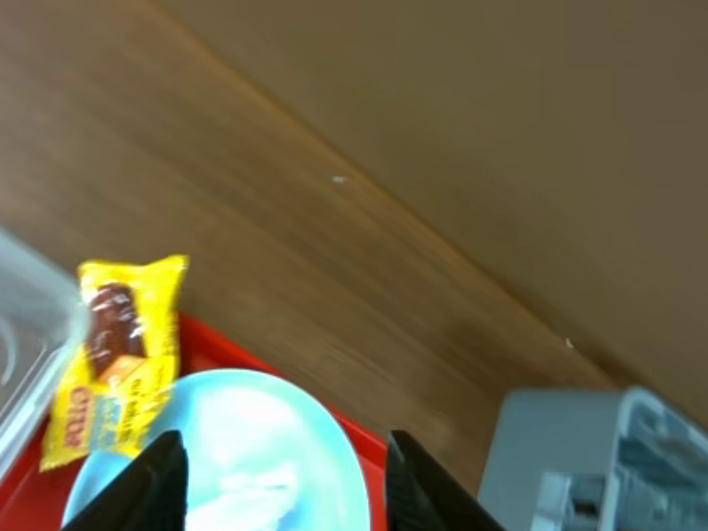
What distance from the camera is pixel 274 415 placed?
1.137 feet

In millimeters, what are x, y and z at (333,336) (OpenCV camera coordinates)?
(-16, 52, 400)

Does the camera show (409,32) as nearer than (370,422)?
Yes

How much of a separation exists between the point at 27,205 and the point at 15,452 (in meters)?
0.144

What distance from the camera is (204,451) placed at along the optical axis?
12.69 inches

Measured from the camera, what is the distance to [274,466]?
1.126ft

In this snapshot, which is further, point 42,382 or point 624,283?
point 624,283

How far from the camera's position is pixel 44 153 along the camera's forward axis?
32.5 cm

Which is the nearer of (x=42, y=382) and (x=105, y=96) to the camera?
(x=42, y=382)

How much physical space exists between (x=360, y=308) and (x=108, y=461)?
0.685 ft

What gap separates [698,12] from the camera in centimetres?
29.1

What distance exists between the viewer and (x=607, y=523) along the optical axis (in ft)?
1.155

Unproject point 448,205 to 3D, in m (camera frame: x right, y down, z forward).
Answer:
(0.076, -0.049, 0.462)

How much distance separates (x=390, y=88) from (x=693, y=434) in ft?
1.101

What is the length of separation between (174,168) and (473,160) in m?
0.218

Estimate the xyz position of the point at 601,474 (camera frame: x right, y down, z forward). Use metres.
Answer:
(0.158, 0.136, 0.372)

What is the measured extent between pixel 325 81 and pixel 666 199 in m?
0.247

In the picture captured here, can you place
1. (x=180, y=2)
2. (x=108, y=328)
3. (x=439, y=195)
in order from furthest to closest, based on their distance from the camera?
1. (x=439, y=195)
2. (x=180, y=2)
3. (x=108, y=328)

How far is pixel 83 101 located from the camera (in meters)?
0.347

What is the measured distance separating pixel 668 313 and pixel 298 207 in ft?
1.036

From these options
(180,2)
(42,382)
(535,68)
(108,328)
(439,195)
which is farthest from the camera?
(439,195)

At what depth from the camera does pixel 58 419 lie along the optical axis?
26.9cm

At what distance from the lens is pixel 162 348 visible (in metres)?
0.272
